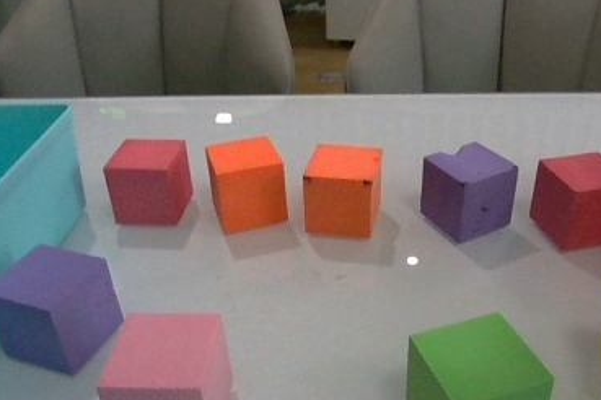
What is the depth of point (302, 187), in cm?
56.0
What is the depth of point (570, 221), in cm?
52.4
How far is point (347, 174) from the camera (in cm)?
56.4
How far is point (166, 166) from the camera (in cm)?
58.1
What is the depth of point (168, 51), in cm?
103.5
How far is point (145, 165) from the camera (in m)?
0.578
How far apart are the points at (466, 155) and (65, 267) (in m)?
0.342
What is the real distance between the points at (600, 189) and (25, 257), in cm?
46.0
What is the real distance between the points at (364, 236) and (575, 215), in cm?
17.7
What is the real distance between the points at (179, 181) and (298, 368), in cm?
22.7
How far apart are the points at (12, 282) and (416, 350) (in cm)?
27.3
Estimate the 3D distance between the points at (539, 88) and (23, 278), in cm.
79.0
